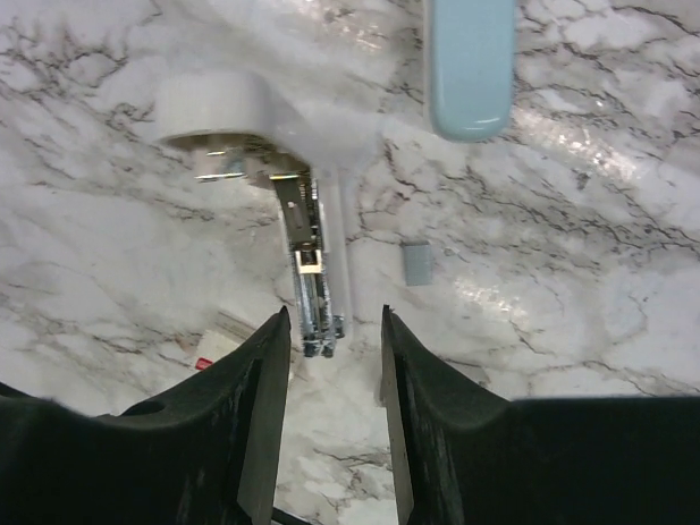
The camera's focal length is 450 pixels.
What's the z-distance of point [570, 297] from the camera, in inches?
Roughly 8.9 inches from the viewpoint.
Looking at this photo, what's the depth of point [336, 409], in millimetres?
Roughly 267 millimetres from the viewpoint.
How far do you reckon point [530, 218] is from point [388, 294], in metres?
roughly 0.080 metres
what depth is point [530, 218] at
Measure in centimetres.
I'd estimate 21.5 centimetres.
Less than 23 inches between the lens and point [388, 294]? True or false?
True.
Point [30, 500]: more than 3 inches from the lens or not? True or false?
False.
